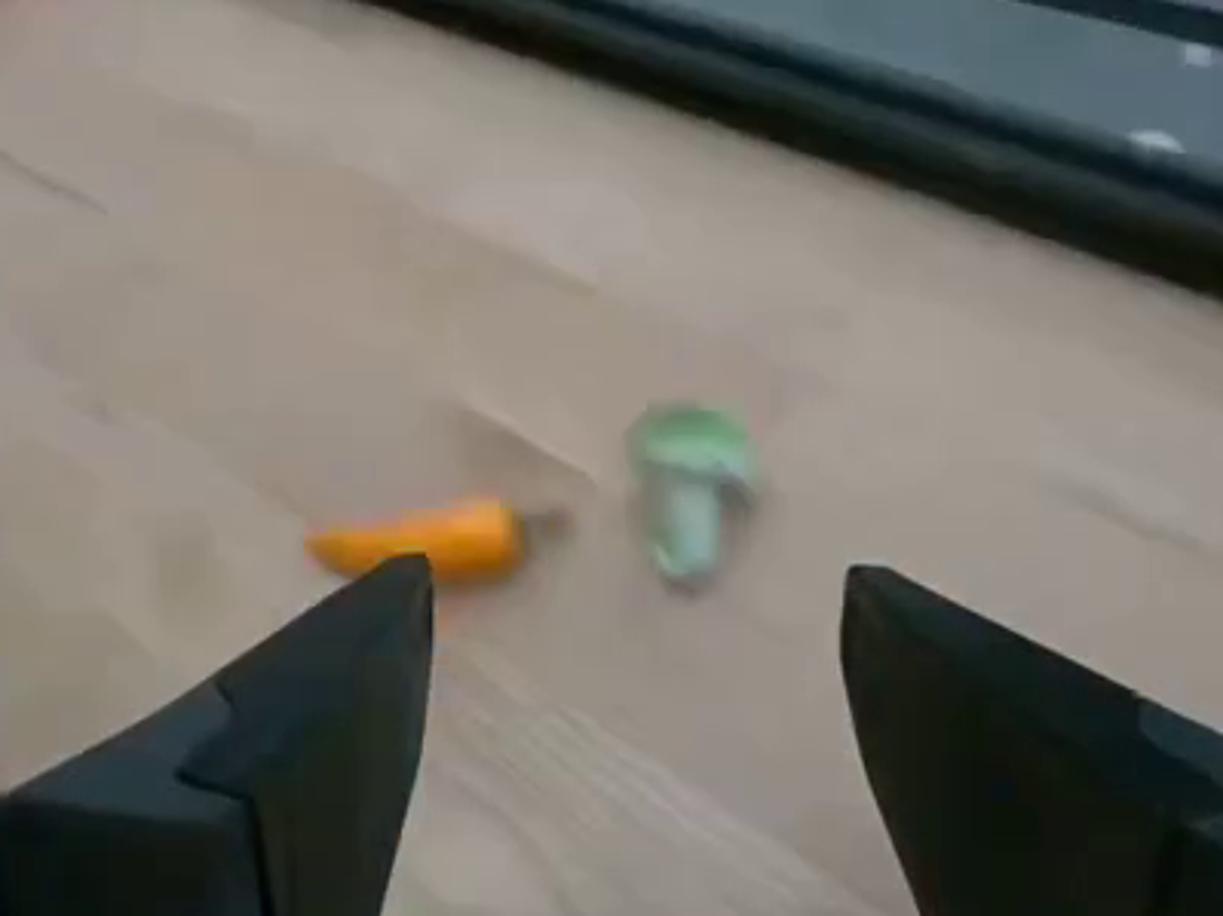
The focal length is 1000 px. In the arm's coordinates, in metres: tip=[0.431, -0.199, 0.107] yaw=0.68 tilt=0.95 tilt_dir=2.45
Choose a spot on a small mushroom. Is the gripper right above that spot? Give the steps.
Small mushroom: pixel (688, 439)
Going straight down, the gripper lands at: (754, 800)
Offset right in the image ~ -0.007 m
Offset up in the image ~ 0.083 m
Image right, in the arm's axes = (cos(yaw), sin(yaw)) = (cos(0.68), sin(0.68)) = (0.778, 0.629)
Image up, in the arm's axes = (-sin(yaw), cos(yaw)) = (-0.629, 0.778)
Move = offset right * image right + offset up * image up = -0.007 * (0.778, 0.629) + 0.083 * (-0.629, 0.778) = (-0.058, 0.060) m
Target = tip + move = (0.431, -0.199) + (-0.058, 0.060) = (0.373, -0.139) m
Length of the move = sqrt((-0.058)**2 + 0.060**2) = 0.083 m
Lined up (within 0.02 m)? 0.083 >= 0.02, so no
